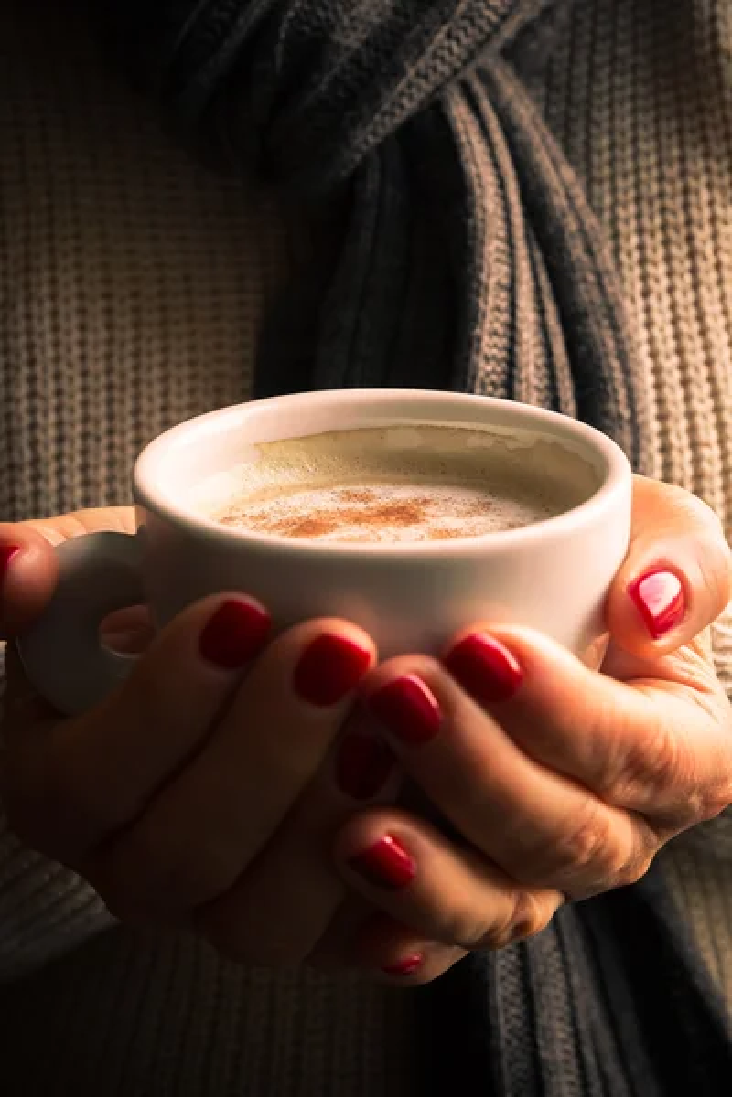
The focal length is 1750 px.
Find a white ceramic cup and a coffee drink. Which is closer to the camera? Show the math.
White ceramic cup: at (339, 576), depth ≈ 32.0 cm
Coffee drink: at (392, 487), depth ≈ 40.5 cm
Depths: 32.0 < 40.5
Closer to the camera: white ceramic cup
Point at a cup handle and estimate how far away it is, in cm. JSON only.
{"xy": [79, 620], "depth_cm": 37.0}
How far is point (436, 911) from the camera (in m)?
0.369
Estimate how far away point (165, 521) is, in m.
0.337
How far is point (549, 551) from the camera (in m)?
0.328
